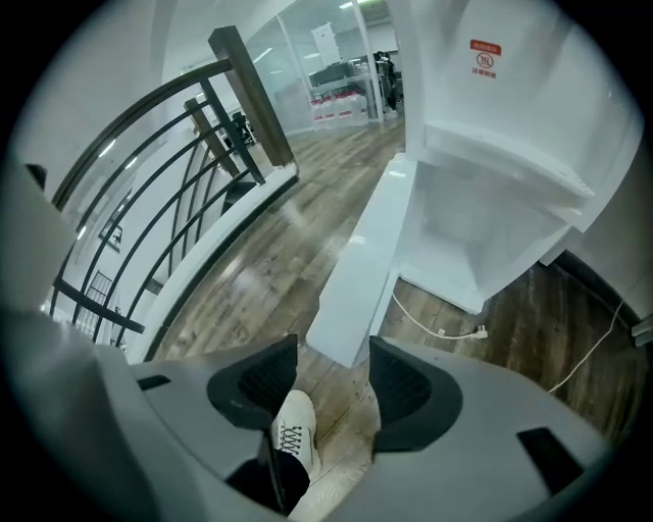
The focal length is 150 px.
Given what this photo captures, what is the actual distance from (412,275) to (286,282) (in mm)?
483

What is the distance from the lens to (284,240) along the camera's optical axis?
0.784m

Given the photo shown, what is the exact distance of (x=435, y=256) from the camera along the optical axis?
445 millimetres

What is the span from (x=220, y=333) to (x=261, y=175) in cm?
106.6

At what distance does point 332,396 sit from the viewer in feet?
1.220

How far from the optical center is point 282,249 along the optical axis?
749mm

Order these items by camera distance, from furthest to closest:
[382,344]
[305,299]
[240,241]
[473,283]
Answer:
[240,241], [305,299], [473,283], [382,344]

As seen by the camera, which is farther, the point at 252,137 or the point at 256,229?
the point at 252,137

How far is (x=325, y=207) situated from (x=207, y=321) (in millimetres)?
879

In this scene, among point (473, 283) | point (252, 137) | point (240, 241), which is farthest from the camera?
point (252, 137)

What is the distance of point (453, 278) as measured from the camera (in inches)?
15.86

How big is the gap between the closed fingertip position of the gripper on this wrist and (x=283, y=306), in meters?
0.517

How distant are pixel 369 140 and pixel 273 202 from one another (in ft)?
3.989

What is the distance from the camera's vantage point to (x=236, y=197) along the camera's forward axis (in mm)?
1769

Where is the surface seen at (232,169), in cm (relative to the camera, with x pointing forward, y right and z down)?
(180.8, -143.3, -136.3)

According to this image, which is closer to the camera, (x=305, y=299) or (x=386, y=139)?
(x=305, y=299)

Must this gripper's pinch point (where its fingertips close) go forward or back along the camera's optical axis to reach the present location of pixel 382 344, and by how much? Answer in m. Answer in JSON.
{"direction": "back", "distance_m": 0.022}

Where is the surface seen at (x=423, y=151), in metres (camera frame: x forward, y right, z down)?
(0.168, 0.129, -0.157)

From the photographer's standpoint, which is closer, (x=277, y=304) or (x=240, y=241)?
(x=277, y=304)

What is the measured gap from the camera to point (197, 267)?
31.26 inches

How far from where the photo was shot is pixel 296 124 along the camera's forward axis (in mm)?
2492

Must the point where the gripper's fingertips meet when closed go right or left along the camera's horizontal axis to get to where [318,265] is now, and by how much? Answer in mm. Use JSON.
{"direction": "left", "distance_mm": 44}

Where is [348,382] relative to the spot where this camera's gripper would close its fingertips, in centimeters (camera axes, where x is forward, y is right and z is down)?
(27.7, 5.7, 29.4)

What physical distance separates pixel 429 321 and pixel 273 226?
887 millimetres

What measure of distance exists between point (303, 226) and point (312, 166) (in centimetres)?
80.5

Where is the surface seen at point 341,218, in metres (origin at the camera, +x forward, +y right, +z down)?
(0.756, 0.051, -0.226)

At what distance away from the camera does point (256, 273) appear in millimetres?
708
